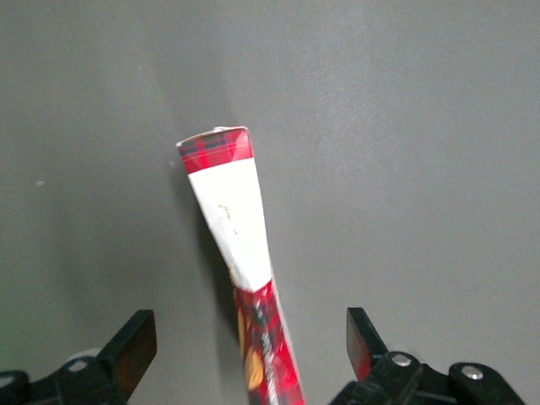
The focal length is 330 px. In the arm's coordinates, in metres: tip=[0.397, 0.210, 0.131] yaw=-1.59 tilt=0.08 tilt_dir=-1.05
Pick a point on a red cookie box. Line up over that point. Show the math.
Red cookie box: at (245, 278)
Going straight down, the gripper lands at: (247, 291)
Gap right in the image ≈ -0.001 m
Gap up in the image ≈ 0.008 m
Image right, in the arm's axes = (cos(yaw), sin(yaw)) = (cos(-1.59), sin(-1.59)) = (-0.019, -1.000)
Image up, in the arm's axes = (-sin(yaw), cos(yaw)) = (1.000, -0.019)
Move = gap right × image right + gap up × image up = -0.001 × (-0.019, -1.000) + 0.008 × (1.000, -0.019) = (0.008, 0.001) m
Goal = tip + move = (0.397, 0.210) + (0.008, 0.001) = (0.405, 0.211) m
Length of the move = √(0.008² + 0.001²) = 0.008 m
Lined up already (within 0.02 m)? 0.008 < 0.02, so yes
